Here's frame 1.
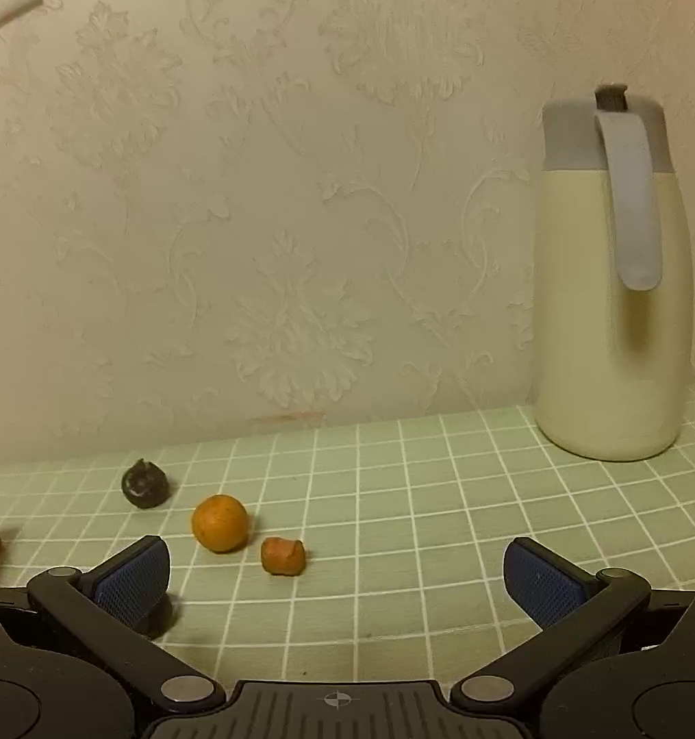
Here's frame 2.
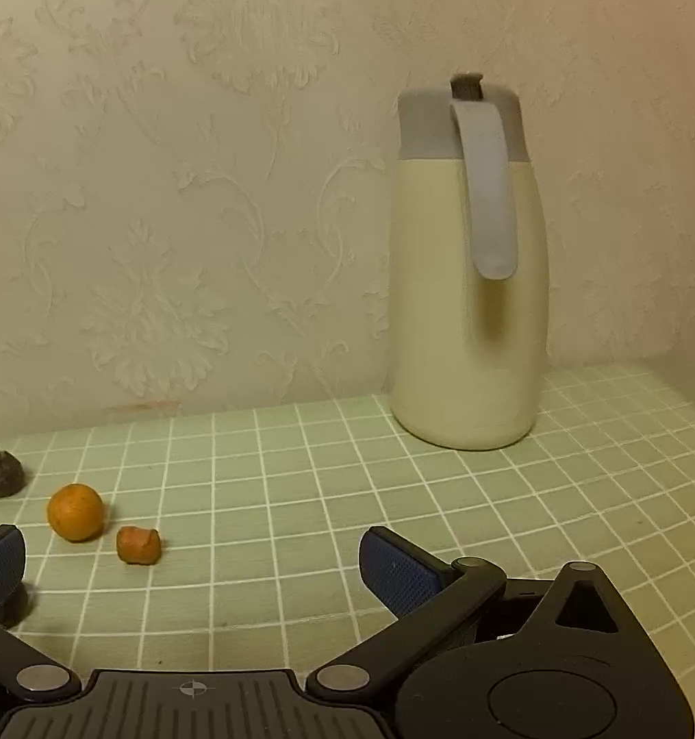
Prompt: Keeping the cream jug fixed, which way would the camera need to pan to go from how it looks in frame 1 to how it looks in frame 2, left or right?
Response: right

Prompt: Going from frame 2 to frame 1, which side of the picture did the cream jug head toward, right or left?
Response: right

